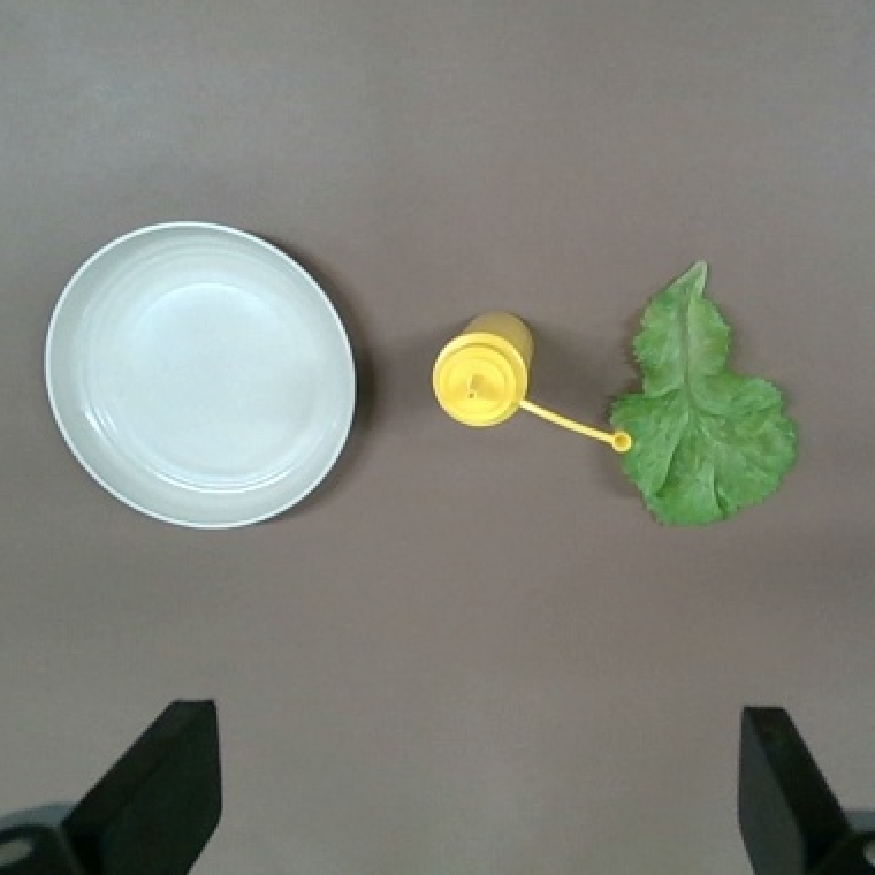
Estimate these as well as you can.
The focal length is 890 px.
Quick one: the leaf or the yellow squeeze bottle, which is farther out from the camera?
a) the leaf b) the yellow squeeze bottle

a

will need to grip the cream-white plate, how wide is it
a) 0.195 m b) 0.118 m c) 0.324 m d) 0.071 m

a

